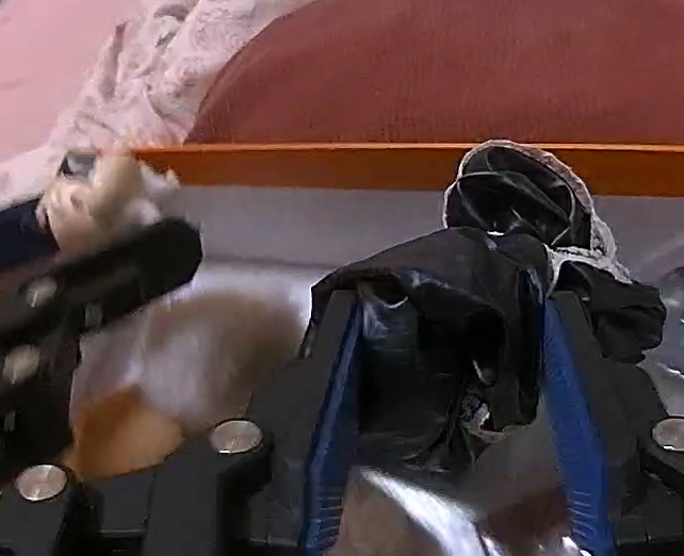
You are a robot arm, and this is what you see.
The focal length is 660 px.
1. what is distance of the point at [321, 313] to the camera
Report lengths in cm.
about 11.7 centimetres
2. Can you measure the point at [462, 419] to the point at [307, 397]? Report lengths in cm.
about 3.4 centimetres
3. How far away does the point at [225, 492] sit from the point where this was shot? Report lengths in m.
about 0.075 metres
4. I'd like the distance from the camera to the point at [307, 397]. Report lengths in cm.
about 9.2 centimetres
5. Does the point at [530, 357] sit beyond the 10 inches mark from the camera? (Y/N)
N
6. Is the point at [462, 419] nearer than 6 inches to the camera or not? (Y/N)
Y
